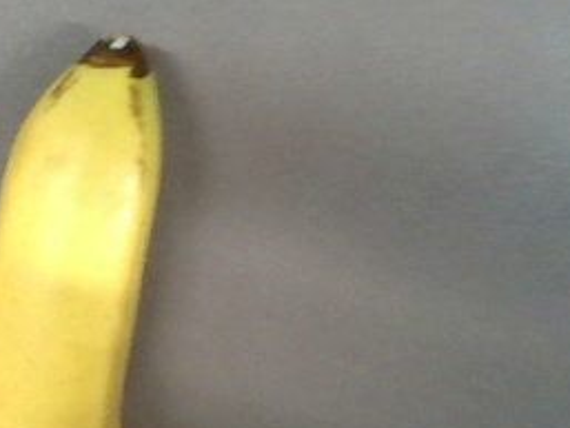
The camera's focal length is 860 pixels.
Prompt: distance the banana at (78, 404) and point (336, 300)
(in cm) Round it.
Response: 8

Prompt: distance point (378, 189) and point (522, 333)
(in cm) Round it.
Response: 6

Prompt: distance point (98, 65) and point (247, 138)
(in cm) Round it.
Response: 5

Prompt: What depth does the camera see the banana at (78, 404) at? (in cm) Round it.
Response: 19

Prompt: Compare the depth of point (98, 65) and point (522, 333). Which is farther?
Response: point (522, 333)

